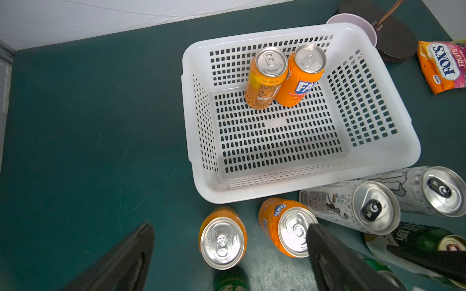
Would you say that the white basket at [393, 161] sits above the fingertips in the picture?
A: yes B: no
A: yes
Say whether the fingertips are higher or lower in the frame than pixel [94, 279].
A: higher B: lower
A: higher
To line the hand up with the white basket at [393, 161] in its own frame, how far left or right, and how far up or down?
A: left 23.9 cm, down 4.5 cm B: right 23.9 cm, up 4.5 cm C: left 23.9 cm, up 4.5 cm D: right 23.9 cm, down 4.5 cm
D: right 23.9 cm, down 4.5 cm
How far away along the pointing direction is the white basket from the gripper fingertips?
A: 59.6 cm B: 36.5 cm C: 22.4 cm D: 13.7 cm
D: 13.7 cm
